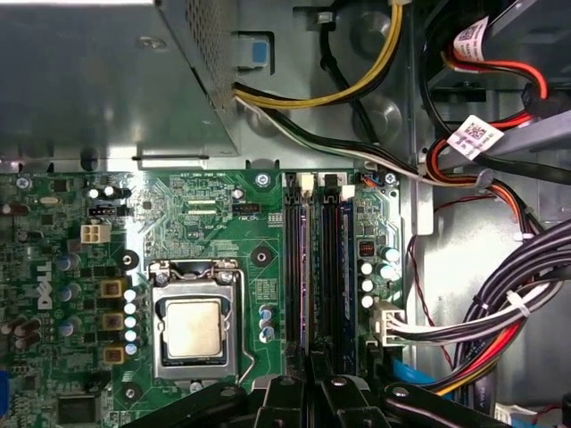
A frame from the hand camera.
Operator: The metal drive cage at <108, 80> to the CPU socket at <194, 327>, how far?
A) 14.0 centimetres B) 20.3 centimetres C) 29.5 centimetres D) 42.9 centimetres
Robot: A
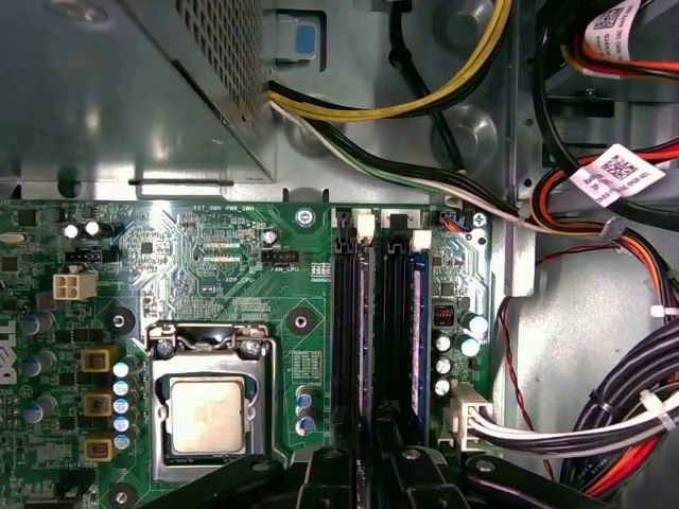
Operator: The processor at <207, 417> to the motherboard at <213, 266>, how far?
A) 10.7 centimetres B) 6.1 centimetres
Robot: B
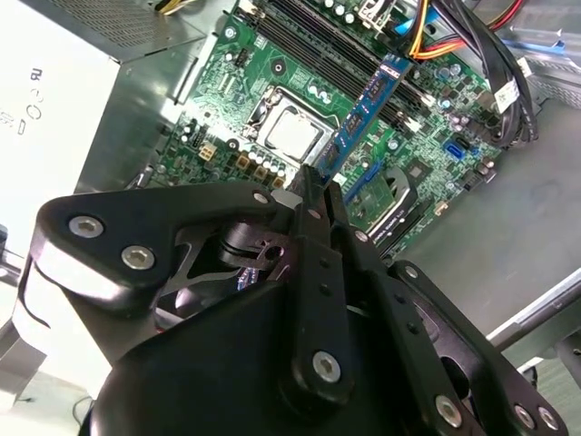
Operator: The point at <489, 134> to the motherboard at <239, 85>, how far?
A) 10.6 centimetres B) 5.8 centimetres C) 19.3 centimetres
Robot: C
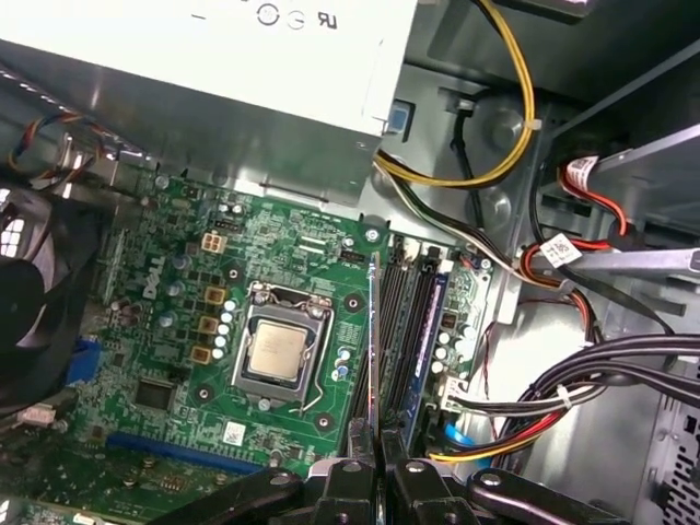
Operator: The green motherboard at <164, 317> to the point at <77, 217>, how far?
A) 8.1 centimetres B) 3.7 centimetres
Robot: A
